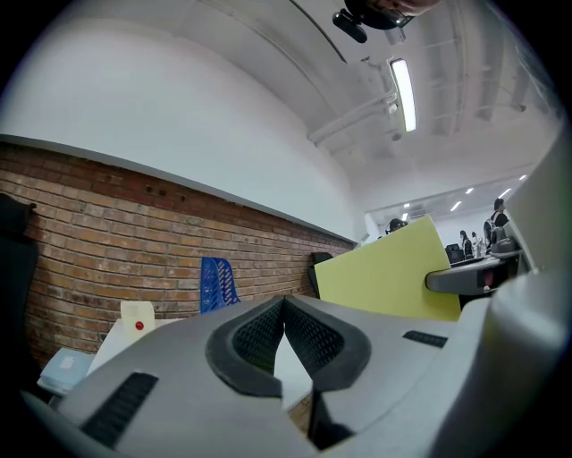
The blue file holder at (216,283): less than 800 millimetres from camera?
Yes.
What's the length of the vector from the blue file holder at (216,283) to point (161,211)?
Roughly 483 millimetres in a straight line.
How much larger is the depth of point (348,233) than that of point (204,246)?
I'd say 1524 millimetres.
Point (258,240) or point (292,181): which one is nearer the camera?
Point (258,240) is closest.
Which of point (164,223) and point (389,145) is at the greater distance from the camera?
Point (389,145) is more distant.
quick q: point (161,211) under 360 millimetres from the cam?
No.
What distance separates point (292,181) from point (348,233)?
~1525 millimetres
